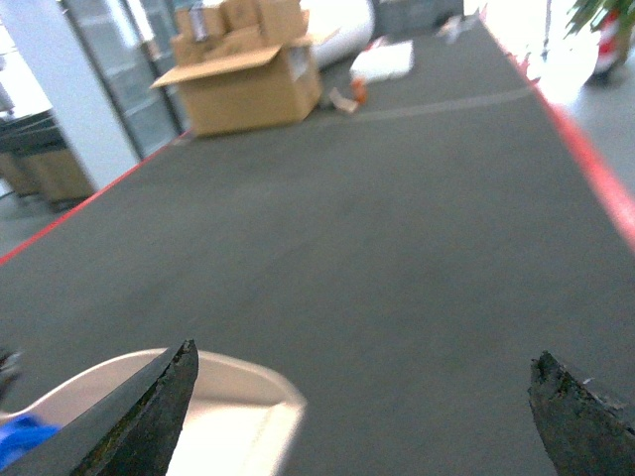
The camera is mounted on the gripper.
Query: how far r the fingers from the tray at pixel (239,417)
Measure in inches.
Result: About 9.3 in.
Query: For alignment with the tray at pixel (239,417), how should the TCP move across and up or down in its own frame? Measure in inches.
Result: 3.0 in left and 7.6 in down.
